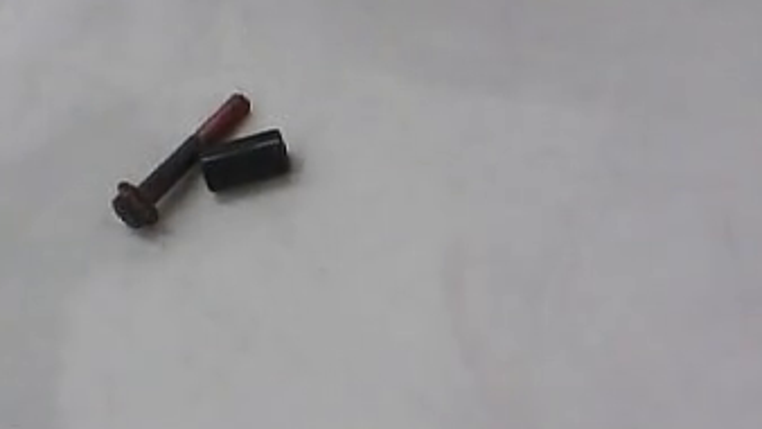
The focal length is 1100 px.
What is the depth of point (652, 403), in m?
0.387
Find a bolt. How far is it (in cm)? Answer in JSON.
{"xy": [134, 206], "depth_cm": 44.9}
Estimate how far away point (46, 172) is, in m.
0.480
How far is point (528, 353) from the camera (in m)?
0.404
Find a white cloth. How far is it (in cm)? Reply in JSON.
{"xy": [625, 366], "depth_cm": 39.5}
